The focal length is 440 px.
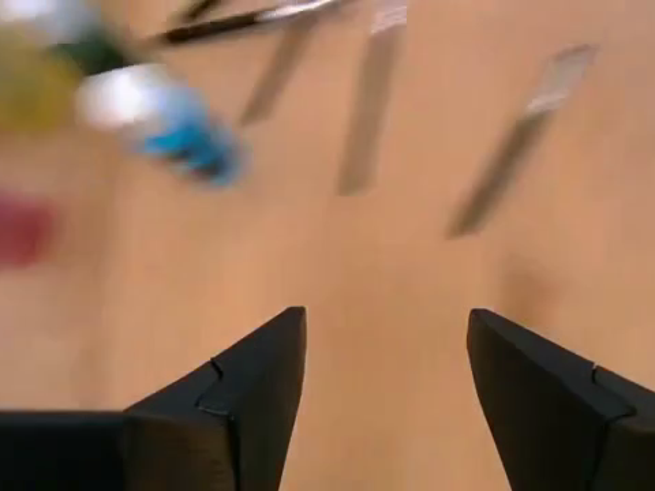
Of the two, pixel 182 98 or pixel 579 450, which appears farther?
pixel 182 98

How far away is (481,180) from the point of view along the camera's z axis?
0.261 meters

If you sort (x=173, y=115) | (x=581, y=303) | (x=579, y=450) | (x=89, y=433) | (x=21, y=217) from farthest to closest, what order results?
(x=21, y=217), (x=581, y=303), (x=173, y=115), (x=579, y=450), (x=89, y=433)

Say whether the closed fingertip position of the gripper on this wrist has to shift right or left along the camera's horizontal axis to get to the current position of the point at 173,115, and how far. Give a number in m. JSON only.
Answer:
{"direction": "left", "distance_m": 0.083}

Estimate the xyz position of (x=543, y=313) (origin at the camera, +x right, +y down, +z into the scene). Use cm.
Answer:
(12.4, 3.9, 24.7)

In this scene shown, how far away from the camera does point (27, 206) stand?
282 millimetres

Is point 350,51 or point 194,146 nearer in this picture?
point 194,146

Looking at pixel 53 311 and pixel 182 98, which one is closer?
pixel 182 98

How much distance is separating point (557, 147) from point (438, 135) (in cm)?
7.0

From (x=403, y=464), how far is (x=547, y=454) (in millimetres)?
200

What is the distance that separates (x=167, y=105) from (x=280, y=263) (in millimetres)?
114

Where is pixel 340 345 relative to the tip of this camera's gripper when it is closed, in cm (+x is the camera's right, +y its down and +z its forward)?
(-0.7, 3.9, 15.3)

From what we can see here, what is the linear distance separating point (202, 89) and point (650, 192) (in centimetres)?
28.2

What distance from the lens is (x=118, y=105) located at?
0.188 m

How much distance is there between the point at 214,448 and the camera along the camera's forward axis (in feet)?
0.175

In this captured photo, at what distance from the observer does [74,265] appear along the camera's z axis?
0.960 ft

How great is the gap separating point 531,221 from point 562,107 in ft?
0.238

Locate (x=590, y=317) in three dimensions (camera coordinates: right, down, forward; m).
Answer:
(0.149, 0.041, 0.243)

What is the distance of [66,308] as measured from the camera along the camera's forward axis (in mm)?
290

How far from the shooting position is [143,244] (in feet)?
0.942

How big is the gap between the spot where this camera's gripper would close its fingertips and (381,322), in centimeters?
15.4

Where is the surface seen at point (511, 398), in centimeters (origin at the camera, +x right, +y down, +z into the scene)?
(3.5, 2.9, 8.2)

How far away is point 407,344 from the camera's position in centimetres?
25.6

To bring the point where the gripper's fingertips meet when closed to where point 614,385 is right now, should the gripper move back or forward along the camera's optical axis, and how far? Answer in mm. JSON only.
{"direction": "back", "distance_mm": 43}

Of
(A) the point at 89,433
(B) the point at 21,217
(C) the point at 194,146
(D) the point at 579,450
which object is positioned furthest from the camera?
(B) the point at 21,217

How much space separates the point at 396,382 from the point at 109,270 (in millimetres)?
194

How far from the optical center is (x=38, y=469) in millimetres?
37
